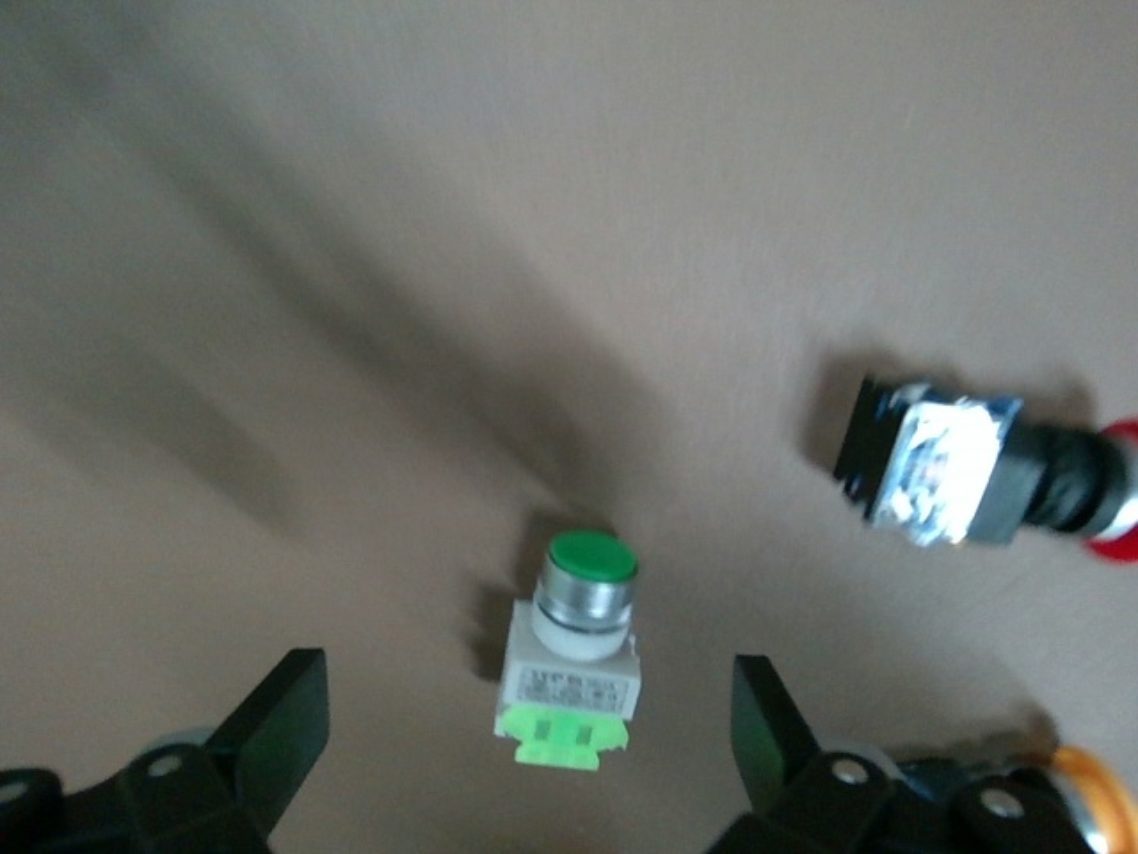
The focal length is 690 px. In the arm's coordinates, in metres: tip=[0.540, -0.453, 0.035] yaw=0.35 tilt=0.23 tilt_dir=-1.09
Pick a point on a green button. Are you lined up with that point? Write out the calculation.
Green button: at (573, 669)
Going straight down, the gripper lands at: (533, 637)
Error right in the picture ~ 0.010 m
Error up in the picture ~ -0.007 m
Picture right, in the arm's axes = (cos(yaw), sin(yaw)) = (cos(0.35), sin(0.35)) = (0.939, 0.343)
Picture up, in the arm's axes = (-sin(yaw), cos(yaw)) = (-0.343, 0.939)
Move = error right * picture right + error up * picture up = 0.010 * (0.939, 0.343) + (-0.007) * (-0.343, 0.939) = (0.012, -0.003) m
Target = tip + move = (0.540, -0.453) + (0.012, -0.003) = (0.552, -0.456) m
Length of the move = sqrt(0.012**2 + (-0.003)**2) = 0.012 m
Lined up (within 0.02 m)? 0.012 < 0.02, so yes
